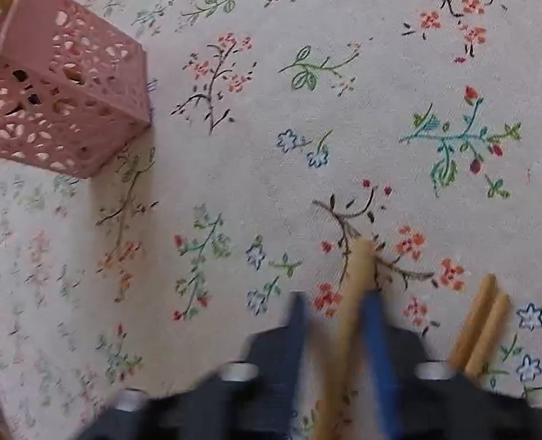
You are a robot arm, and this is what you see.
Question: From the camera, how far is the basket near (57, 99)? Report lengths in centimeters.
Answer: Depth: 14.2 cm.

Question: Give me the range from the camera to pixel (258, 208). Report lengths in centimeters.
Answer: Somewhere near 14.6 cm.

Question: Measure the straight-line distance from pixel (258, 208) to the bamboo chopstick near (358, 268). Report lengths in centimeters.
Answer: Straight line: 4.8 cm.

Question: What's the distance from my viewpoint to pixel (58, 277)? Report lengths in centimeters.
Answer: Roughly 22.0 cm from the viewpoint.

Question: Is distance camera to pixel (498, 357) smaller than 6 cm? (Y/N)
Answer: N

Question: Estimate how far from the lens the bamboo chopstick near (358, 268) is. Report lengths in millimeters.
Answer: The depth is 122 mm.

